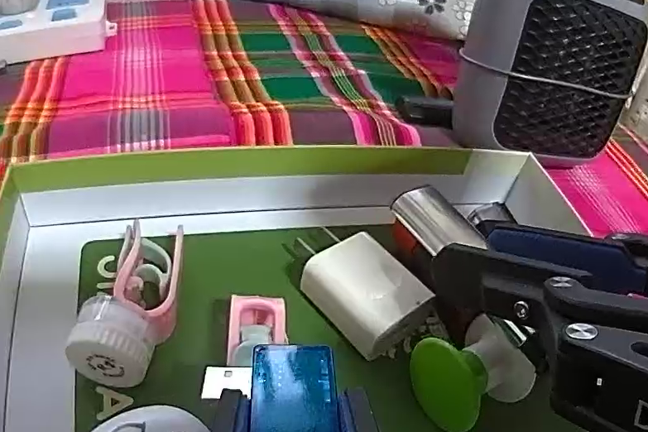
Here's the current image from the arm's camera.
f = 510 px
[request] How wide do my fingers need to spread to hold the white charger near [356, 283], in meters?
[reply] 0.043 meters, roughly.
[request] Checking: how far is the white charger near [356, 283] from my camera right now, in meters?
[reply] I'd say 0.179 meters.
